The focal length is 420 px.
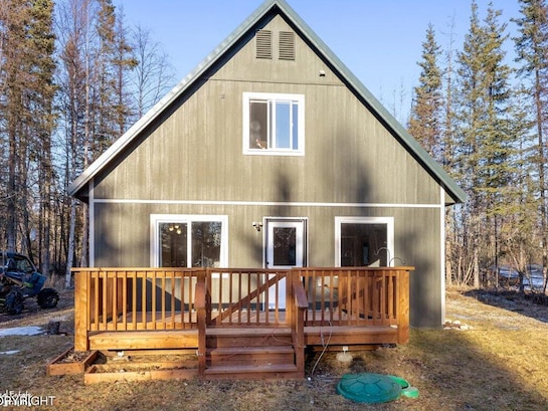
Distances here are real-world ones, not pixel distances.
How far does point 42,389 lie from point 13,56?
14801mm

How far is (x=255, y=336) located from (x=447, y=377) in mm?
2617

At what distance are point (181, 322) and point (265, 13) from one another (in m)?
5.97

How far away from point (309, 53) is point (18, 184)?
15.2 metres

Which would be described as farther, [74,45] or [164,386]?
[74,45]

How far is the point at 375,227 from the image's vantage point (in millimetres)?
8406

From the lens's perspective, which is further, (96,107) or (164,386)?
(96,107)

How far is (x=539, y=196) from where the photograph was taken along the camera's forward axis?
17.3m

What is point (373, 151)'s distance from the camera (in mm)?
8453

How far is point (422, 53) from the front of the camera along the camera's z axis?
23.7 m

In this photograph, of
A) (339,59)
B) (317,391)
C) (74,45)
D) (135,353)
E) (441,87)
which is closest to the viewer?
(317,391)

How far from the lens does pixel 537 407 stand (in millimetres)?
4700

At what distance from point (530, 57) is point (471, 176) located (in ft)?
18.0

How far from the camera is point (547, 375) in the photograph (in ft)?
18.8

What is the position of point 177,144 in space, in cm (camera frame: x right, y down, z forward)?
(-186, -118, 796)

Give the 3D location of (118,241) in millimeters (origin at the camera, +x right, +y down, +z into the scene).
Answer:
(-2878, 668, 7620)

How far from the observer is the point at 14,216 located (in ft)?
58.2

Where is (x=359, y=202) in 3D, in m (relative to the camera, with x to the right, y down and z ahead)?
(1.71, -0.06, 8.35)

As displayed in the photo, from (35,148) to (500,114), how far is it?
846 inches

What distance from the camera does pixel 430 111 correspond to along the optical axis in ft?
70.7

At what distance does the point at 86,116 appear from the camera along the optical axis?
52.0 feet

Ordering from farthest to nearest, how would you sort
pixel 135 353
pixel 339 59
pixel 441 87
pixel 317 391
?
pixel 441 87
pixel 339 59
pixel 135 353
pixel 317 391

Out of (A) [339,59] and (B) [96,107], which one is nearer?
(A) [339,59]
